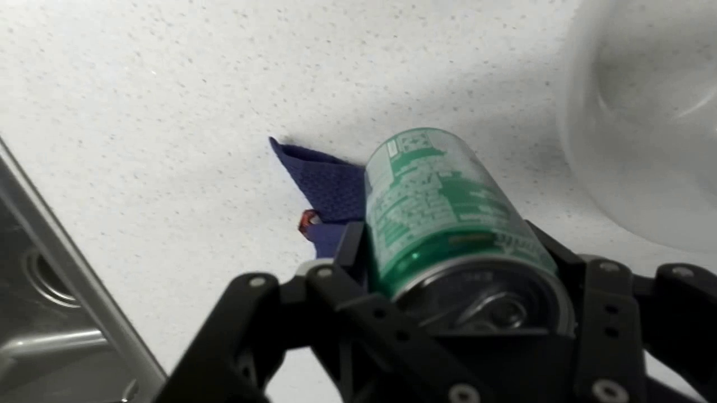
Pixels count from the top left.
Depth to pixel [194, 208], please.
375 millimeters.
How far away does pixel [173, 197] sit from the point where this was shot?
372 millimeters.
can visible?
Yes.
